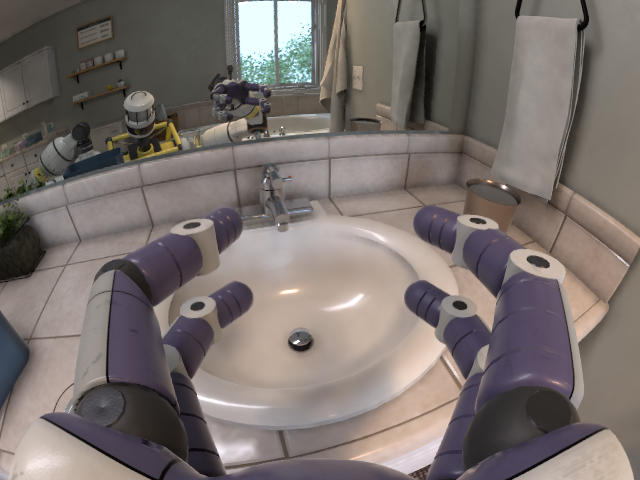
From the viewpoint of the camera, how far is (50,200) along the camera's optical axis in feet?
1.45

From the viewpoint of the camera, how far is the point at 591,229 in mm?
368

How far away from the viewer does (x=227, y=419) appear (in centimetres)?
24.3

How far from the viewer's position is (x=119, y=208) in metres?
0.52

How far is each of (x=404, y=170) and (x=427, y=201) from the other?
0.10m

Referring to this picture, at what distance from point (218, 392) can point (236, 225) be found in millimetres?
198

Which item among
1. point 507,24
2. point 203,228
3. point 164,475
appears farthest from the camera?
point 507,24

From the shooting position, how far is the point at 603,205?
34.5cm

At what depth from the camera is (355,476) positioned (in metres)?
0.03

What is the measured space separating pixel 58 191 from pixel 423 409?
29.96 inches

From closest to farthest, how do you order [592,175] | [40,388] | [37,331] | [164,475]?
[164,475] → [40,388] → [37,331] → [592,175]

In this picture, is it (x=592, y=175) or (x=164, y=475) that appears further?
(x=592, y=175)

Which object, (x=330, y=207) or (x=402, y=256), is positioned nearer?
(x=402, y=256)

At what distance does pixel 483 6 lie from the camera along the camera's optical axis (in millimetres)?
465

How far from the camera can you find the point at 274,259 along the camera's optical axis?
554 millimetres

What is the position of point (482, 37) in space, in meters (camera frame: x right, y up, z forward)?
(0.403, 0.502, 0.513)

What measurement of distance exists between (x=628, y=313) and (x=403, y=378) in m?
0.47

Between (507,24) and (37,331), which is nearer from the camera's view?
(37,331)

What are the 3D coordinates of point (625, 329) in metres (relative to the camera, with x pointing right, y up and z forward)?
(0.568, -0.166, 0.301)

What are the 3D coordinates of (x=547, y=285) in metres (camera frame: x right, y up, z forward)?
(0.083, -0.017, 0.081)

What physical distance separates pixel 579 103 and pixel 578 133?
0.06 m

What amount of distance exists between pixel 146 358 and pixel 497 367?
94 millimetres

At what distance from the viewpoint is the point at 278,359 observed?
0.46 meters
